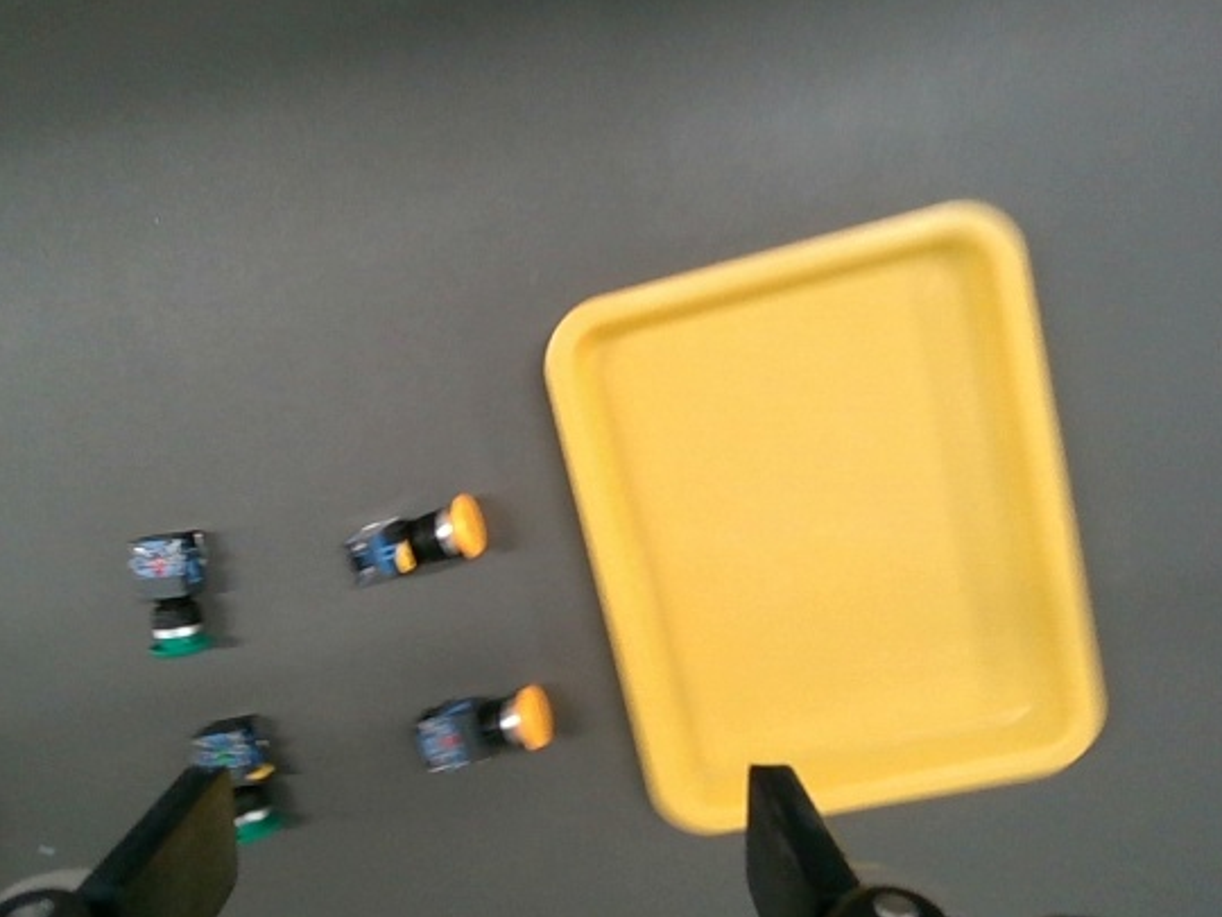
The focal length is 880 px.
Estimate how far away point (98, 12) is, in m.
0.528
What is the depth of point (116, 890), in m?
0.115
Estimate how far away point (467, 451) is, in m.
0.550
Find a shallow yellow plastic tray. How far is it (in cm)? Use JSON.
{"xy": [809, 429], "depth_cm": 52.0}
